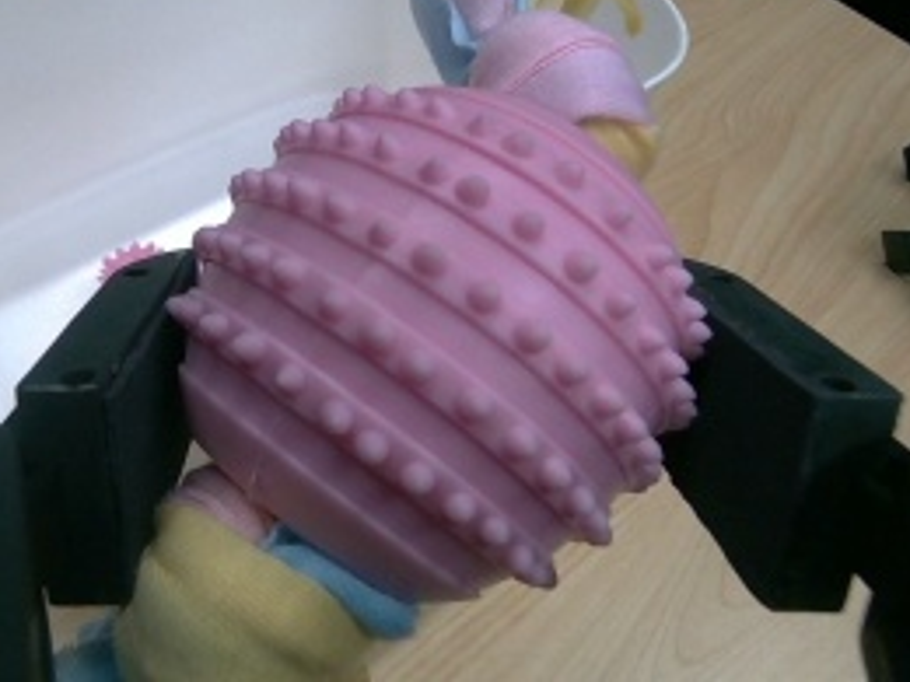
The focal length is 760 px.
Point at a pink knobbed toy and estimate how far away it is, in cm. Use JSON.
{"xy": [439, 316], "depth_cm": 6.9}
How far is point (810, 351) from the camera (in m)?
0.076
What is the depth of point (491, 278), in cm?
6.9
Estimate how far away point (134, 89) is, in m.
0.330
